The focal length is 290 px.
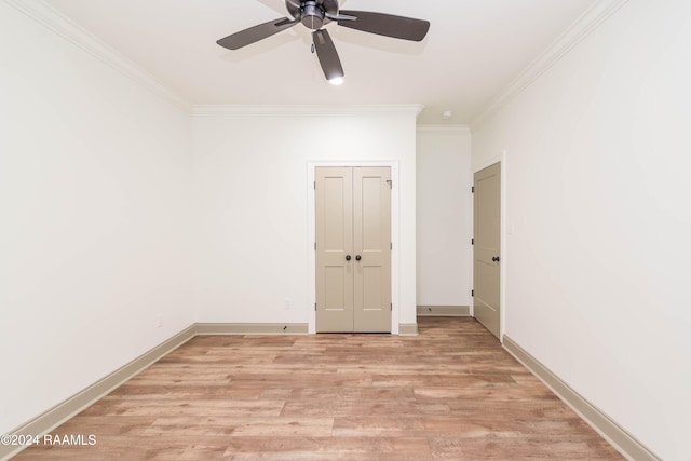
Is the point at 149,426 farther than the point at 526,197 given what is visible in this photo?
No

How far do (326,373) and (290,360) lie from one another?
460mm

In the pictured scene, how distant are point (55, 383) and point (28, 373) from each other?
8.4 inches

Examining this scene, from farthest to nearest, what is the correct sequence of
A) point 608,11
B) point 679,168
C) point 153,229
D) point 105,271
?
point 153,229 → point 105,271 → point 608,11 → point 679,168

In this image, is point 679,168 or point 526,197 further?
point 526,197

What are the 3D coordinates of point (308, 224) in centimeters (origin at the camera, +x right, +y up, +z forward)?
(-46, 8, 351)

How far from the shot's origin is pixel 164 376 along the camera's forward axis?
2600 millimetres

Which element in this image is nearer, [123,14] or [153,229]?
[123,14]

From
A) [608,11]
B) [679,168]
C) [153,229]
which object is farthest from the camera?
[153,229]

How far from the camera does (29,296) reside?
1.81 metres

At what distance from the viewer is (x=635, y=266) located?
1640mm

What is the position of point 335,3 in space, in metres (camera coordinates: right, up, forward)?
(-0.05, 1.18, 1.49)

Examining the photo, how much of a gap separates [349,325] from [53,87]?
3368 millimetres

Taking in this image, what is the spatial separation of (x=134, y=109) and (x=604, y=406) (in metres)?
4.37

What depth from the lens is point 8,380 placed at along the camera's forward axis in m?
1.69

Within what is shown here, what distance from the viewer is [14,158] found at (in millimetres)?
1741

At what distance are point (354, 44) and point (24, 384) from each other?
321 cm

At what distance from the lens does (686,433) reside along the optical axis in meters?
1.39

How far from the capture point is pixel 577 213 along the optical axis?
2080mm

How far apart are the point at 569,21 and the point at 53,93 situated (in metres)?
3.60

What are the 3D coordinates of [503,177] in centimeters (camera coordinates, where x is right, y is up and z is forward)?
(176, 59, 317)

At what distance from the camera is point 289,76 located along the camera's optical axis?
2.73 metres

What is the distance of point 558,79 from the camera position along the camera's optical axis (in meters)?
2.28
